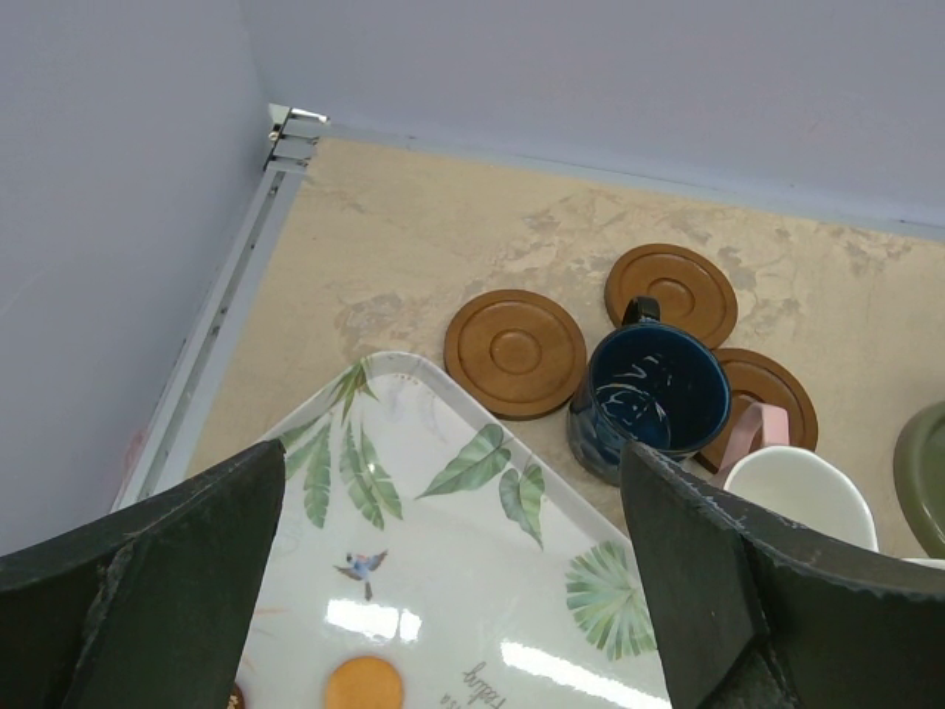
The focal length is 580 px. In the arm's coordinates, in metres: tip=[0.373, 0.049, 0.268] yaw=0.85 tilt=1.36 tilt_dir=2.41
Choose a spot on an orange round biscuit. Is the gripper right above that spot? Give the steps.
Orange round biscuit: at (365, 683)
Going straight down, the gripper lands at: (440, 590)
Offset right in the image ≈ -0.042 m
Offset up in the image ≈ -0.051 m
Image right, in the arm's axes = (cos(yaw), sin(yaw)) = (cos(0.85), sin(0.85)) = (0.660, 0.751)
Image up, in the arm's axes = (-sin(yaw), cos(yaw)) = (-0.751, 0.660)
Move = offset right · image right + offset up · image up = -0.042 · (0.660, 0.751) + (-0.051) · (-0.751, 0.660) = (0.011, -0.065) m
New position = tip + move = (0.373, 0.049) + (0.011, -0.065) = (0.384, -0.016) m
Distance to move = √(0.011² + (-0.065)²) = 0.066 m
Lined up (within 0.02 m)? 0.066 ≥ 0.02, so no
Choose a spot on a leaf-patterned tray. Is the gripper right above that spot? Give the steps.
Leaf-patterned tray: at (434, 553)
Going straight down, the gripper lands at: (440, 590)
Offset right in the image ≈ -0.004 m
Offset up in the image ≈ 0.023 m
Image right, in the arm's axes = (cos(yaw), sin(yaw)) = (cos(0.85), sin(0.85)) = (0.660, 0.751)
Image up, in the arm's axes = (-sin(yaw), cos(yaw)) = (-0.751, 0.660)
Move = offset right · image right + offset up · image up = -0.004 · (0.660, 0.751) + 0.023 · (-0.751, 0.660) = (-0.020, 0.012) m
New position = tip + move = (0.373, 0.049) + (-0.020, 0.012) = (0.353, 0.061) m
Distance to move = √((-0.020)² + 0.012²) = 0.023 m
Lined up (within 0.02 m)? 0.023 ≥ 0.02, so no
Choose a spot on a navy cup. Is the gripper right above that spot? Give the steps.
Navy cup: at (654, 390)
Going straight down, the gripper lands at: (440, 590)
Offset right in the image ≈ 0.147 m
Offset up in the image ≈ 0.130 m
Image right, in the arm's axes = (cos(yaw), sin(yaw)) = (cos(0.85), sin(0.85)) = (0.660, 0.751)
Image up, in the arm's axes = (-sin(yaw), cos(yaw)) = (-0.751, 0.660)
Move = offset right · image right + offset up · image up = 0.147 · (0.660, 0.751) + 0.130 · (-0.751, 0.660) = (-0.001, 0.196) m
New position = tip + move = (0.373, 0.049) + (-0.001, 0.196) = (0.372, 0.245) m
Distance to move = √((-0.001)² + 0.196²) = 0.196 m
Lined up (within 0.02 m)? 0.196 ≥ 0.02, so no
